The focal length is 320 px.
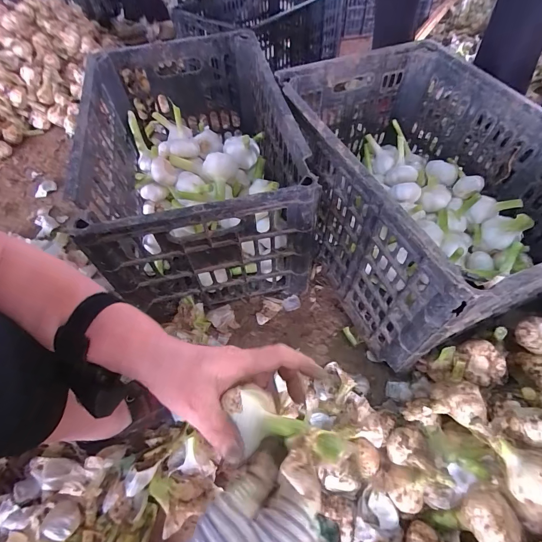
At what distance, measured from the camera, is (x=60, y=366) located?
12.04 inches

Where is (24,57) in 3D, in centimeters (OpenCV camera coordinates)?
(-72.7, -63.1, 95.8)

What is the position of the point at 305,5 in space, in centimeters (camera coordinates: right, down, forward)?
(9.4, -72.6, 88.7)

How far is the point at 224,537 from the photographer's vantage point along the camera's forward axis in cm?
18.4

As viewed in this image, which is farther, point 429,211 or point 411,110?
point 411,110

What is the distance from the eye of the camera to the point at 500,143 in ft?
1.848

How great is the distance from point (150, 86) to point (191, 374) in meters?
0.643

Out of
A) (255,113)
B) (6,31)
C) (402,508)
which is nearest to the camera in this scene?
(402,508)

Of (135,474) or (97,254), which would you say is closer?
(97,254)

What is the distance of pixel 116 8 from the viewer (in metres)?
1.321

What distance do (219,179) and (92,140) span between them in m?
0.209

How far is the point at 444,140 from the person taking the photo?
657 millimetres

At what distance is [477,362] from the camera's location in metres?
0.455

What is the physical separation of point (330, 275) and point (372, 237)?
18.5 centimetres

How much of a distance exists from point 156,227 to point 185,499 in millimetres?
381

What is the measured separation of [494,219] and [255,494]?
579 millimetres

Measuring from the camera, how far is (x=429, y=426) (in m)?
0.447

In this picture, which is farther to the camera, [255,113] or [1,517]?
[255,113]

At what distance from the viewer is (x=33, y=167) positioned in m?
0.898

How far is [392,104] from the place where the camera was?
27.43 inches

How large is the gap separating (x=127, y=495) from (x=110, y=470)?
5.2 cm

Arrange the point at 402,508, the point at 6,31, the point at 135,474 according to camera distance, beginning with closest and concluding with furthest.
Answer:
the point at 402,508 → the point at 135,474 → the point at 6,31

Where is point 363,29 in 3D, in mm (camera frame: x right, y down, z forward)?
(352, -917, 1230)
